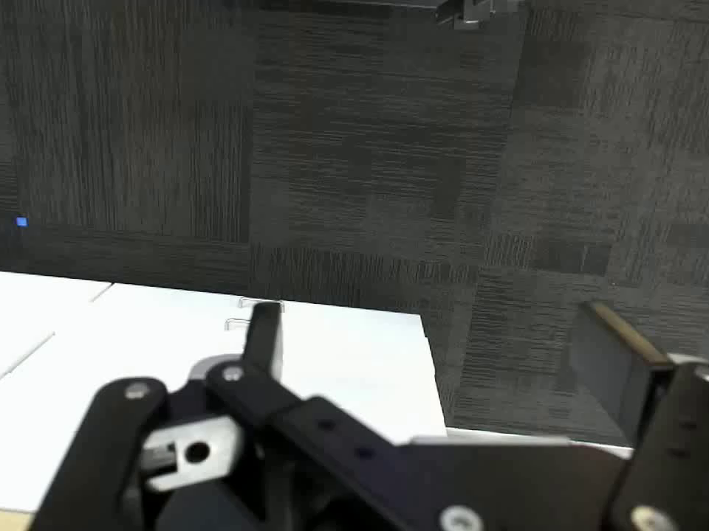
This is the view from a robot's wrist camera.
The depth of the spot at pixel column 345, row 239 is 1.43 meters.
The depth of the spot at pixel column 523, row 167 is 1.36 meters.
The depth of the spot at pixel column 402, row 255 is 1.44 meters.
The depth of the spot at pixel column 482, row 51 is 1.27 meters.
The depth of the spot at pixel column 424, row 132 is 1.33 meters.
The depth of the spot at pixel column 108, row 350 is 1.05 meters.
